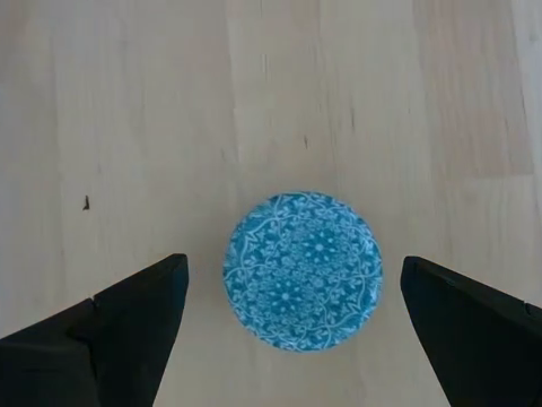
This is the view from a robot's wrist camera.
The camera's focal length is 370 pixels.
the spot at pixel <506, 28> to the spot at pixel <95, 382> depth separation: 126 millimeters
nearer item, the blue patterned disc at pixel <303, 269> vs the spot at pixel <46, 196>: the blue patterned disc at pixel <303, 269>
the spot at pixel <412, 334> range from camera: 177 millimeters
